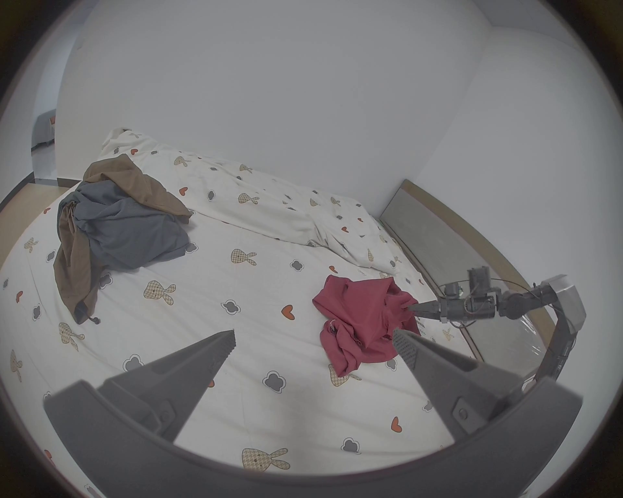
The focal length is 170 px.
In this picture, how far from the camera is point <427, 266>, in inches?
37.0 inches
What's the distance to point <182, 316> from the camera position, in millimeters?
293 millimeters
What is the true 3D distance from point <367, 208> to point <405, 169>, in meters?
0.457 meters
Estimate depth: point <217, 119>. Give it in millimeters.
713 millimeters
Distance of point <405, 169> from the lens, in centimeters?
116.4 centimeters
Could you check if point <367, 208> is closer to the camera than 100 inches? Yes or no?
yes
